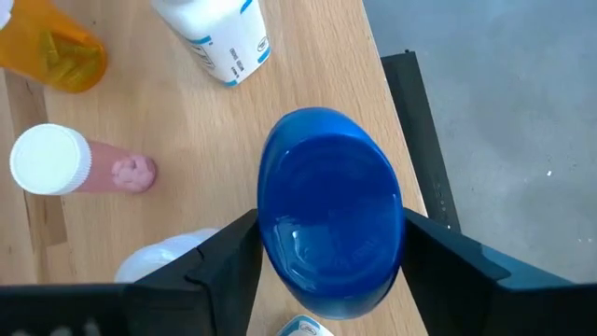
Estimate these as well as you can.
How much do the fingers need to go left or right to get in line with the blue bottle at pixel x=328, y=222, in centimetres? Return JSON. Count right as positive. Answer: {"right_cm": -0.4}
